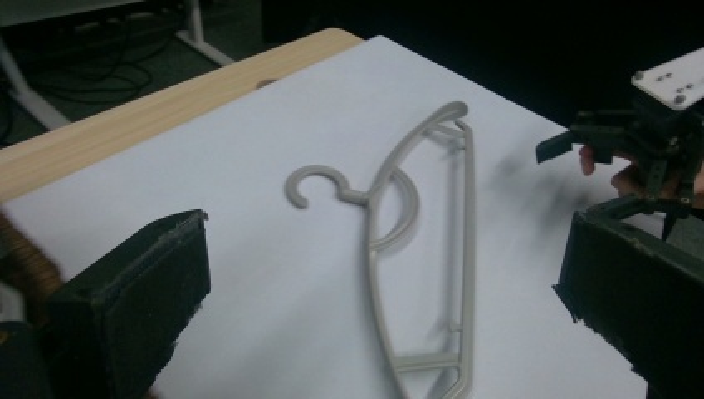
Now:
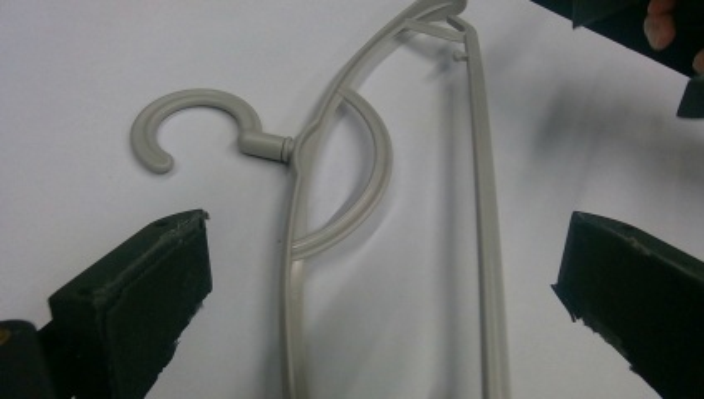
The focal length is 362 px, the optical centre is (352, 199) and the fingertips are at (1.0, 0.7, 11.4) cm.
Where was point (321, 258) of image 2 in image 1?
[384, 252]
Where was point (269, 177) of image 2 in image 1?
[355, 212]
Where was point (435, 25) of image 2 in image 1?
[447, 126]
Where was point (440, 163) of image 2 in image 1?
[447, 208]
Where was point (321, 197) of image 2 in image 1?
[382, 223]
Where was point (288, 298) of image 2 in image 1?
[369, 268]
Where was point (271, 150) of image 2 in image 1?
[356, 198]
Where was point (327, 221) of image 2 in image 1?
[387, 234]
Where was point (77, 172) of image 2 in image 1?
[263, 205]
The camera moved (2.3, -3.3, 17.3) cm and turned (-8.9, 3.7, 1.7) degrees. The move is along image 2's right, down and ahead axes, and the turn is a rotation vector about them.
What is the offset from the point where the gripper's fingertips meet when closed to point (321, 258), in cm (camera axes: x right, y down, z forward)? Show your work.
In image 1: (384, 252)
Lens distortion: small
Corrected for the turn = (384, 252) rotated by (8.9, -3.7, -1.7) degrees = (361, 195)
Parallax in y = 195 - 258 = -63 px
Pixels from centre = 195 - 199 = -4 px
Depth = (focal length × move down - pixels from centre × move ahead) / parallax = (362 × (-3.3) - (-4) × 17.3) / (-63) = (-1194.6 - (-69.2)) / (-63) = -1125.4 / (-63) = 17.9 cm
Right of the camera = (x - centre x) × depth / focal length = (321 - 352) × 17.9 / 362 = -1.5 cm
Down from the camera = (y - centre y) × depth / focal length = (258 - 199) × 17.9 / 362 = 2.9 cm
Offset = (right, down, depth) - fingertips = (-1.5, 2.9, 17.9) - (1.0, 0.7, 11.4) = (-2.5, 2.2, 6.5) cm
Between the fingers? no
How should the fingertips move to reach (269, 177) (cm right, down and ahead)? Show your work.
In image 1: (355, 212)
Lens distortion: small
Corrected for the turn = (355, 212) rotated by (8.9, -3.7, -1.7) degrees = (331, 156)
Parallax in x = 331 - 269 = 62 px
Pixels from centre = 331 - 352 = -21 px
Depth = (focal length × move right - pixels from centre × move ahead) / parallax = (362 × 2.3 - (-21) × 17.3) / 62 = (832.6 - (-363.3)) / 62 = 1195.9 / 62 = 19.3 cm
Right of the camera = (x - centre x) × depth / focal length = (269 - 352) × 19.3 / 362 = -4.4 cm
Down from the camera = (y - centre y) × depth / focal length = (177 - 199) × 19.3 / 362 = -1.2 cm
Offset = (right, down, depth) - fingertips = (-4.4, -1.2, 19.3) - (1.0, 0.7, 11.4) = (-5.4, -1.9, 7.9) cm
Between the fingers? no
